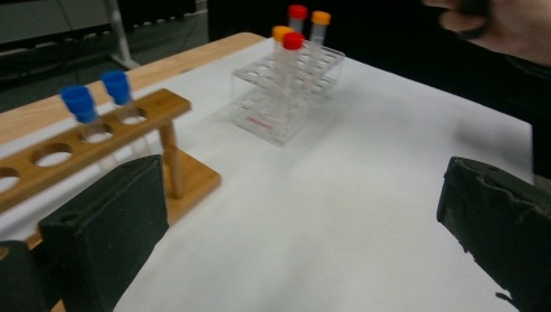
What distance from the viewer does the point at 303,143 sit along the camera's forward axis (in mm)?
357

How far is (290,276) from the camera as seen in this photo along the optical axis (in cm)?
22.7

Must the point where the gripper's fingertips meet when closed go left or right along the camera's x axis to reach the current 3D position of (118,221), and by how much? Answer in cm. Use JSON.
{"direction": "left", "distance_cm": 4.6}

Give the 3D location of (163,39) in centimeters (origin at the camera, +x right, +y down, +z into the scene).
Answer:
(-81.1, -84.4, 202.7)

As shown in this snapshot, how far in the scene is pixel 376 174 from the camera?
0.33 metres

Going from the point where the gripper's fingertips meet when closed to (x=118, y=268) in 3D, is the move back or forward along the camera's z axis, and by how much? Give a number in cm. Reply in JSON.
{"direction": "back", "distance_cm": 4.7}

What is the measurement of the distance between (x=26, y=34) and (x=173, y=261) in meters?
1.65

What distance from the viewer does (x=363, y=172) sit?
0.33 m

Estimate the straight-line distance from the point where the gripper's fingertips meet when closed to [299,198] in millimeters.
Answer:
181

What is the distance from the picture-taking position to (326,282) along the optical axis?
227mm

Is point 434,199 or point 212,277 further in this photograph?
point 434,199

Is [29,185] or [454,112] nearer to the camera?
[29,185]

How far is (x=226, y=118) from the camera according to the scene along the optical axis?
378mm

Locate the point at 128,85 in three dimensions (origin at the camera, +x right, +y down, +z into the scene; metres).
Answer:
(-0.103, -0.050, 0.196)

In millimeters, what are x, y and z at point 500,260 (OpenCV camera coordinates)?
(54, 25, 67)

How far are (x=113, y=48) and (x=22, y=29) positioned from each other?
1.862ft

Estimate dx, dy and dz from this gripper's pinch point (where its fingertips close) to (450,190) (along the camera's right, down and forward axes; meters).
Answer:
(0.041, 0.002, -0.032)

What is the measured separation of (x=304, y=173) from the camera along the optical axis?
0.32 m

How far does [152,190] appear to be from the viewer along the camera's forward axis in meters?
0.08

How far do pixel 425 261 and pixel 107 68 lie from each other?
6.174 ft

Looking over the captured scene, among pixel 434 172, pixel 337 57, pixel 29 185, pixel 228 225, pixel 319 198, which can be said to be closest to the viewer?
pixel 29 185

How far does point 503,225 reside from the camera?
6.5 cm

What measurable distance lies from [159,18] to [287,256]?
247.3cm

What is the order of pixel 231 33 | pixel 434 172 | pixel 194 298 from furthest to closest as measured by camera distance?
pixel 231 33 > pixel 434 172 > pixel 194 298

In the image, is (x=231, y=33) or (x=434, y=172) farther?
(x=231, y=33)

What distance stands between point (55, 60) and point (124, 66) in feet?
1.32

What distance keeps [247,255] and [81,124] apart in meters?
0.16
